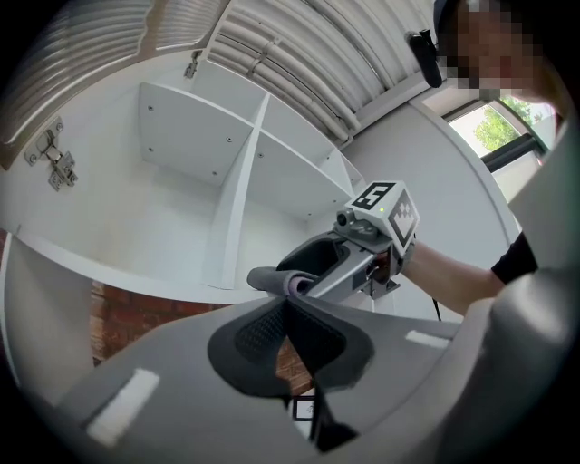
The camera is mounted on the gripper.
<question>I'd like the distance from the camera to the point at 264,239. I need it in mm.</question>
<answer>476 mm.</answer>
<question>Say whether the point at 215,209 is located less than 620 mm from the camera that shot this. Write 1 for yes and 0 for no.</question>
<answer>1</answer>
<question>Estimate the distance between the camera and the point at 178,233. I need it in mm.</question>
<answer>308 mm.</answer>
<question>Of the two, the point at 291,214 and the point at 252,227, which one is farther back?</question>
<answer>The point at 291,214.</answer>
<question>Is the point at 327,201 or the point at 169,174 the nearer one?</question>
<answer>The point at 169,174.</answer>
